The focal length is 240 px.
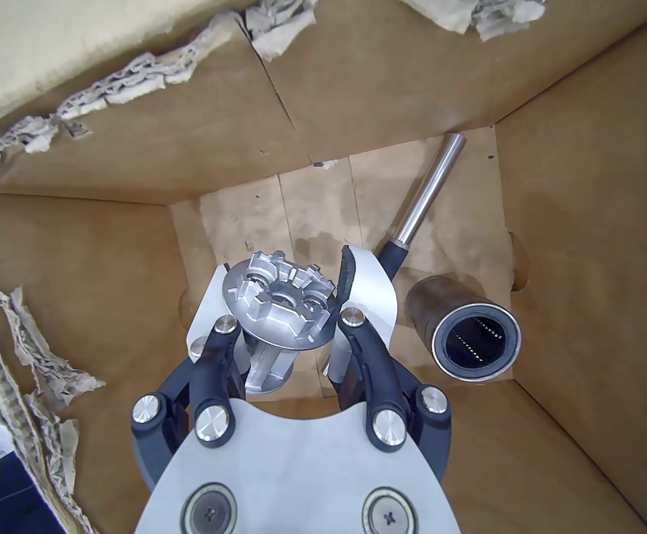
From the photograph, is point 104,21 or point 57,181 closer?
point 104,21

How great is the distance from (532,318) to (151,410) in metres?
0.239

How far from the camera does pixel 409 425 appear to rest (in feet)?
0.218

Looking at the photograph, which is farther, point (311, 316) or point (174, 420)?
point (311, 316)

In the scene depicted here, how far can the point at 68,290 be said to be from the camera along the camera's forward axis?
0.135 m

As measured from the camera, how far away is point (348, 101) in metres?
0.108

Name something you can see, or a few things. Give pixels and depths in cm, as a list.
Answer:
- metal hub (262, 295): 10.2 cm
- rod (430, 187): 17.8 cm

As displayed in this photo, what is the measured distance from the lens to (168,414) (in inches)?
2.73

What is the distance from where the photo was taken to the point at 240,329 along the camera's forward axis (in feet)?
0.299

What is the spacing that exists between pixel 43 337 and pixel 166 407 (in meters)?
0.106

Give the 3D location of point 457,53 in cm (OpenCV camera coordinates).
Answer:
(5.7, -7.7, 8.2)

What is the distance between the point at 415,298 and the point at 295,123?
0.154 metres

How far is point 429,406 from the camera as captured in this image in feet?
0.219

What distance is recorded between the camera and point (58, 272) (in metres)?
0.132

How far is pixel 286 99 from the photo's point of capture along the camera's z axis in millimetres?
98

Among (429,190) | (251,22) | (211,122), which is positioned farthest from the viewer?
(429,190)

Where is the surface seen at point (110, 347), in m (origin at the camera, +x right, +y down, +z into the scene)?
(-0.126, 0.056, 0.154)
